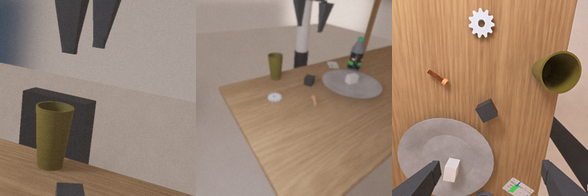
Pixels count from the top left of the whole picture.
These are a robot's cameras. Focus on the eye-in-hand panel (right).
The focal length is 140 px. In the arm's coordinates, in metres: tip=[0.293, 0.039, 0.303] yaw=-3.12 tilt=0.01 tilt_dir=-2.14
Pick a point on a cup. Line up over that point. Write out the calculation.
Cup: pixel (558, 72)
Spot straight below the gripper: (496, 104)
Offset right in the picture: about 0.128 m
Offset up in the picture: about 0.079 m
Picture right, in the arm's axes = (cos(yaw), sin(yaw)) = (cos(-3.12), sin(-3.12)) = (-1.000, -0.022)
Picture up, in the arm's axes = (-sin(yaw), cos(yaw)) = (0.022, -1.000)
Move = offset right * picture right + offset up * picture up = 0.128 * (-1.000, -0.022) + 0.079 * (0.022, -1.000) = (-0.126, -0.082) m
Target = tip + move = (0.293, 0.039) + (-0.126, -0.082) = (0.167, -0.043) m
Length of the move = sqrt((-0.126)^2 + (-0.082)^2) = 0.150 m
Lined up before the move (within 0.02 m)? 0.150 >= 0.02, so no
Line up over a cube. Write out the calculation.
Cube: pixel (486, 110)
Spot straight below the gripper: (496, 104)
Offset right in the picture: about -0.020 m
Offset up in the picture: about -0.005 m
Picture right, in the arm's axes = (cos(yaw), sin(yaw)) = (cos(-3.12), sin(-3.12)) = (-1.000, -0.022)
Picture up, in the arm's axes = (-sin(yaw), cos(yaw)) = (0.022, -1.000)
Move = offset right * picture right + offset up * picture up = -0.020 * (-1.000, -0.022) + (-0.005) * (0.022, -1.000) = (0.020, 0.005) m
Target = tip + move = (0.293, 0.039) + (0.020, 0.005) = (0.313, 0.044) m
Length of the move = sqrt(0.020^2 + 0.005^2) = 0.021 m
Lined up before the move (within 0.02 m)? 0.021 >= 0.02, so no
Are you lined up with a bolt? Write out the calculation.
Bolt: pixel (438, 77)
Spot straight below the gripper: (496, 104)
Offset right in the picture: about -0.128 m
Offset up in the picture: about 0.066 m
Picture right, in the arm's axes = (cos(yaw), sin(yaw)) = (cos(-3.12), sin(-3.12)) = (-1.000, -0.022)
Picture up, in the arm's axes = (-sin(yaw), cos(yaw)) = (0.022, -1.000)
Move = offset right * picture right + offset up * picture up = -0.128 * (-1.000, -0.022) + 0.066 * (0.022, -1.000) = (0.129, -0.063) m
Target = tip + move = (0.293, 0.039) + (0.129, -0.063) = (0.422, -0.024) m
Length of the move = sqrt(0.129^2 + (-0.063)^2) = 0.144 m
Lined up (within 0.02 m)? 0.144 >= 0.02, so no
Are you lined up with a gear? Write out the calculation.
Gear: pixel (479, 18)
Spot straight below the gripper: (496, 104)
Offset right in the picture: about -0.031 m
Offset up in the picture: about 0.182 m
Picture right, in the arm's axes = (cos(yaw), sin(yaw)) = (cos(-3.12), sin(-3.12)) = (-1.000, -0.022)
Picture up, in the arm's axes = (-sin(yaw), cos(yaw)) = (0.022, -1.000)
Move = offset right * picture right + offset up * picture up = -0.031 * (-1.000, -0.022) + 0.182 * (0.022, -1.000) = (0.035, -0.181) m
Target = tip + move = (0.293, 0.039) + (0.035, -0.181) = (0.328, -0.142) m
Length of the move = sqrt(0.035^2 + (-0.181)^2) = 0.184 m
Lined up (within 0.02 m)? 0.184 >= 0.02, so no
